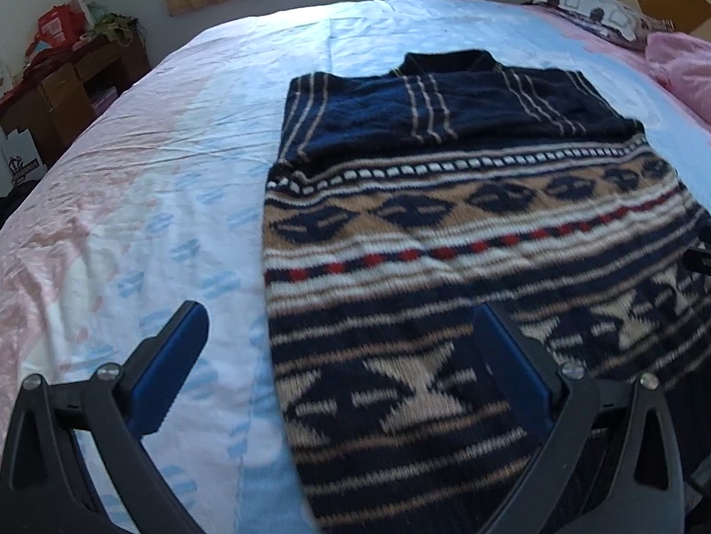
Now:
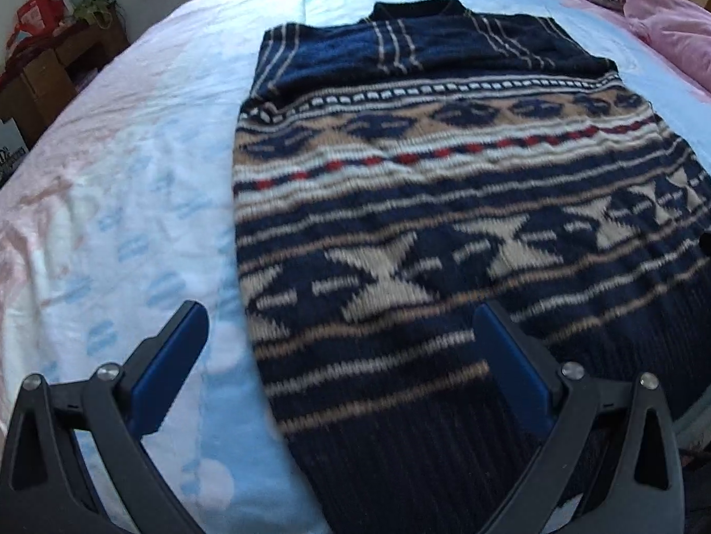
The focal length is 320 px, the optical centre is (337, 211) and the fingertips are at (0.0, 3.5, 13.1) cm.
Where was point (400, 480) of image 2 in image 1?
out of view
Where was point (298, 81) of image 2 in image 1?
[329, 148]
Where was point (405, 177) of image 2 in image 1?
[442, 276]
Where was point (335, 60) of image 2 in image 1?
[368, 124]
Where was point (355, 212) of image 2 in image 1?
[394, 318]
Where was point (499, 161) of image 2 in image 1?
[534, 256]
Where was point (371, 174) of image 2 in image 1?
[409, 272]
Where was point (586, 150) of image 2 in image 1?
[615, 236]
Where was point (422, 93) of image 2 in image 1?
[457, 169]
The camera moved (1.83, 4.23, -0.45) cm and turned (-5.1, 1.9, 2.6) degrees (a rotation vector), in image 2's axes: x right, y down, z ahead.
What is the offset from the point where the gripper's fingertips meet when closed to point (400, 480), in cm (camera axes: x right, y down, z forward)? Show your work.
Same point in image 1: out of view, so can't triangulate
Depth ~ 8.8 cm
Right of the camera ~ 2.4 cm
Down from the camera ~ 10.2 cm
Offset = (right, down, depth) - fingertips = (2.4, 10.2, 8.8) - (0.0, 3.5, 13.1) = (2.4, 6.7, -4.3) cm
Between the fingers? no
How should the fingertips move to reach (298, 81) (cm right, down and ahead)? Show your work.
Same point in image 1: (329, 148)
Lens distortion: too large to triangulate
Depth ~ 28.6 cm
Right of the camera ~ -3.7 cm
Down from the camera ~ -12.4 cm
Offset = (right, down, depth) - fingertips = (-3.7, -12.4, 28.6) - (0.0, 3.5, 13.1) = (-3.7, -15.9, 15.5) cm
Between the fingers? no
